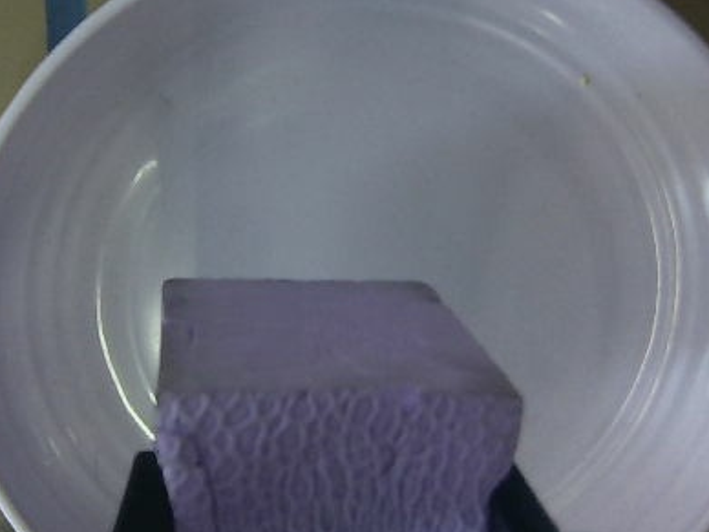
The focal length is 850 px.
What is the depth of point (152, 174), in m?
0.208
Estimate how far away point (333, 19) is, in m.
0.196
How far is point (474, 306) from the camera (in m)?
0.221
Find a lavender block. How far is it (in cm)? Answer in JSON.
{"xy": [338, 425], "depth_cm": 12.5}
